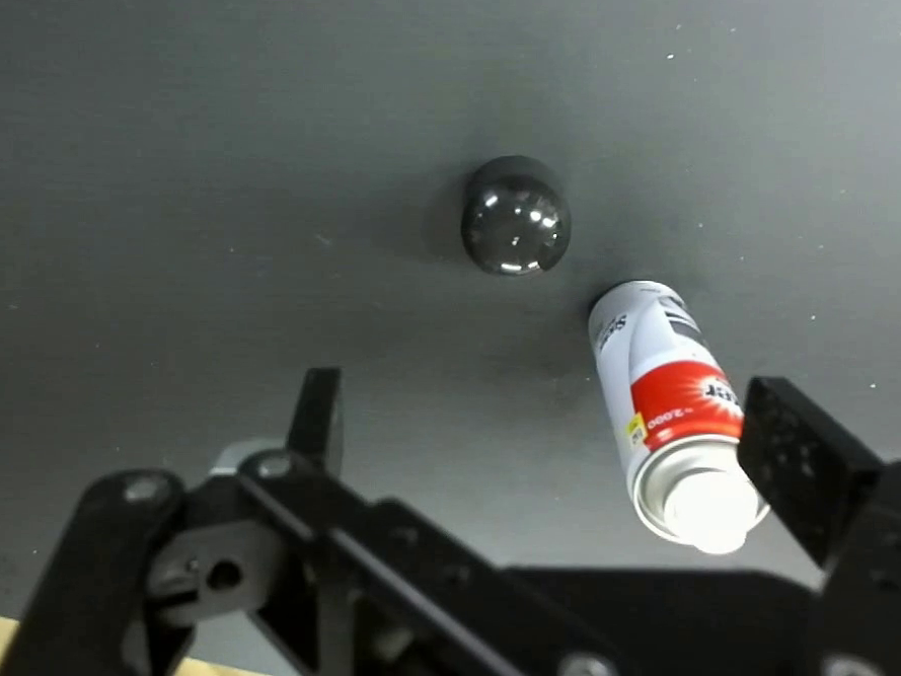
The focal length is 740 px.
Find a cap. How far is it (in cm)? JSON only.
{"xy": [516, 219], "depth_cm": 34.1}
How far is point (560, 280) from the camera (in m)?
0.399
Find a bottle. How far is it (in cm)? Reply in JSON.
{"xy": [667, 383], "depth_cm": 30.2}
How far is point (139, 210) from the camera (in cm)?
40.4
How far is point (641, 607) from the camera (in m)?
0.089
